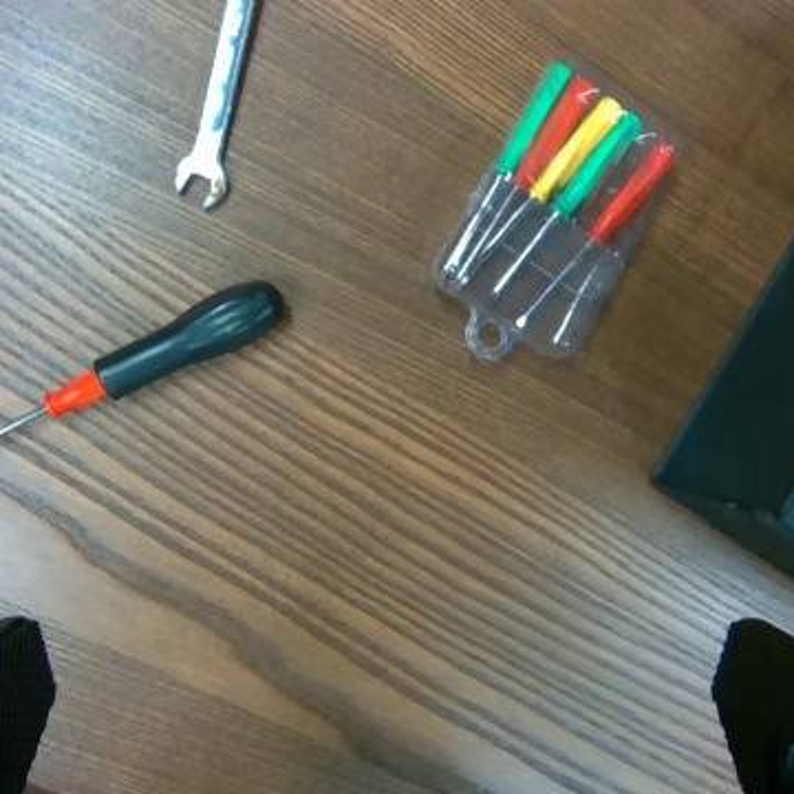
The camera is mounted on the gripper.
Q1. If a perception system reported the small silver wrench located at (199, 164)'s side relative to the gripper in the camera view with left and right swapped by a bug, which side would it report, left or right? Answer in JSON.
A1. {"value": "right"}

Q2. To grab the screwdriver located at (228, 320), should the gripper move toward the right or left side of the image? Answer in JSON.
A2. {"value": "left"}

